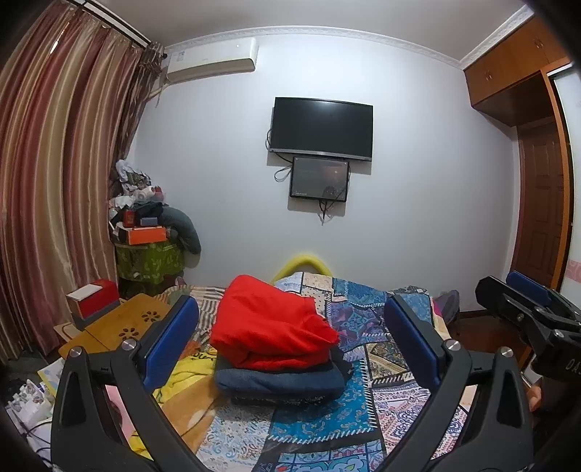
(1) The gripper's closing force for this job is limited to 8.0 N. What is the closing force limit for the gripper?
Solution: 8.0 N
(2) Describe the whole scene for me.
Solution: This is a cluttered room with a pale wall, long striped curtains on the left and dark wooden cabinetry on the right. A red cloth item lies on top of dark blue folded fabric, on a patterned patchwork cover. Black gripper parts with blue pads show at the edges of the view.
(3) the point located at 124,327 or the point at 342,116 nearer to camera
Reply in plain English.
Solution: Going with the point located at 124,327.
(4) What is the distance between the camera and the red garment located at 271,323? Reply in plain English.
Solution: About 0.373 m from the camera.
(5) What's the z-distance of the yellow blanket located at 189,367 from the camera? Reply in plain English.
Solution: Depth: 0.407 m.
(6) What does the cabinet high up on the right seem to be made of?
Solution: It seems to be made of brown wood.
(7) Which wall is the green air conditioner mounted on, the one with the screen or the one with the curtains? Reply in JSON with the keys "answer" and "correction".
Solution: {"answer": "the wall with the screen", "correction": "the air conditioner is white, not green"}
